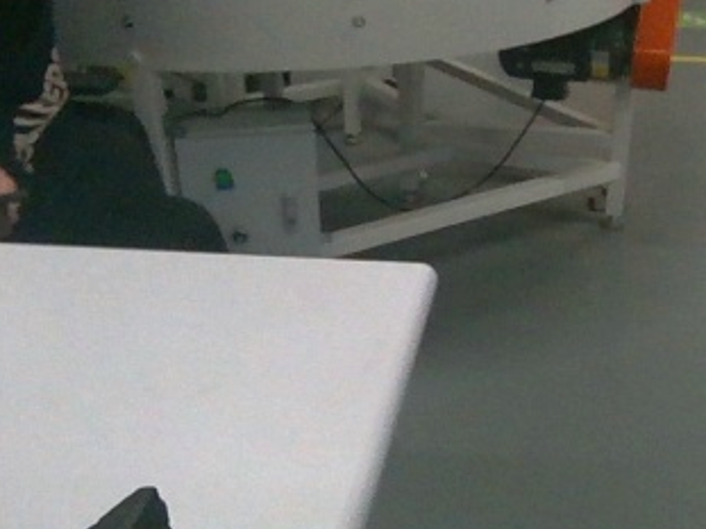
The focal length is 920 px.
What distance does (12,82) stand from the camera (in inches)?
50.73

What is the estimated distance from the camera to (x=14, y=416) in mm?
548

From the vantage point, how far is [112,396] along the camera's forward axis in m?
0.56

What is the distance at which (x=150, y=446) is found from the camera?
1.686 feet

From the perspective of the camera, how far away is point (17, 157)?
3.894 ft

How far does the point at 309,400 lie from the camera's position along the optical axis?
21.12 inches

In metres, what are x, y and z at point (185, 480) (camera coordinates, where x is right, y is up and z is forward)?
(-0.085, -0.112, 0.486)

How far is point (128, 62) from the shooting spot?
1.58m

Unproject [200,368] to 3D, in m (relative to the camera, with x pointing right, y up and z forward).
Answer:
(-0.091, -0.064, 0.574)

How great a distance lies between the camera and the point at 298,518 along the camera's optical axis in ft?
1.49

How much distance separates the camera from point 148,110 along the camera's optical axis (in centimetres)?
161.2

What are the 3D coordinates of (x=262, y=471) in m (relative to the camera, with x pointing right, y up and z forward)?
(-0.046, -0.109, 0.488)
